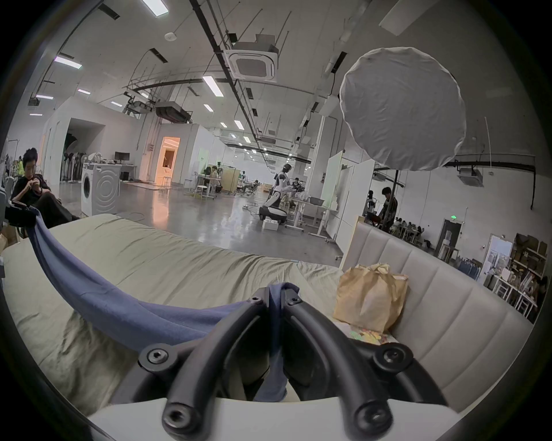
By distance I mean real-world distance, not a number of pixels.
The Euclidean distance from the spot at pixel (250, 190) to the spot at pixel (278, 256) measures 5.19 meters.
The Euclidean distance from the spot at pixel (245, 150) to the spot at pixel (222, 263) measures 7.24 meters.
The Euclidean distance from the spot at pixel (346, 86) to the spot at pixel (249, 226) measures 3.02 meters.
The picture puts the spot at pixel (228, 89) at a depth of 4.27 meters.
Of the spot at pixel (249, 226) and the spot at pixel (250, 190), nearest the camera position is the spot at pixel (249, 226).
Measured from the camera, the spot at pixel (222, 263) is 0.80 meters away.
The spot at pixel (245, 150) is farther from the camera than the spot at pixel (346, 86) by 6.34 meters.
